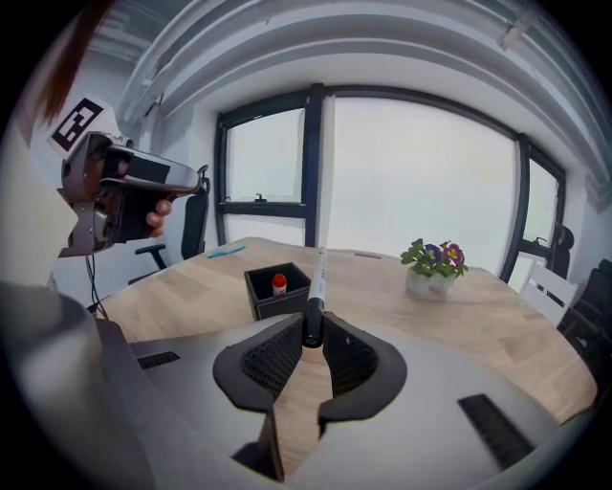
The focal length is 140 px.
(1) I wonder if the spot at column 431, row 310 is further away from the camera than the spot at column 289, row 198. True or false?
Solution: false
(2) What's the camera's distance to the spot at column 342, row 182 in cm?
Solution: 90.6 centimeters
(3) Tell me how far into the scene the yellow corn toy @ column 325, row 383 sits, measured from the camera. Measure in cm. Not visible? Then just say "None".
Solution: None
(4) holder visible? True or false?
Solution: true
